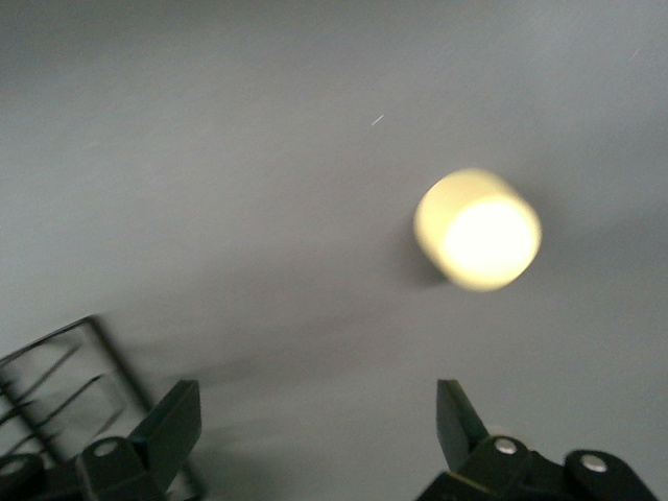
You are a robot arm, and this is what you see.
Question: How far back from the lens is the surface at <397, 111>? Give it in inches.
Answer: 12.2 in.

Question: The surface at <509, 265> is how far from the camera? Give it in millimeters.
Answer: 251 mm.

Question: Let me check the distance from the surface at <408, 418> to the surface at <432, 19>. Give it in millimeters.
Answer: 340 mm.

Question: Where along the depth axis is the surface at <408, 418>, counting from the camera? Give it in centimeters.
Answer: 38.4 cm.

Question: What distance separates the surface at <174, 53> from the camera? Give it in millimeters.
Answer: 310 mm.

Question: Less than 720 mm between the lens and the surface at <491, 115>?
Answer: Yes.

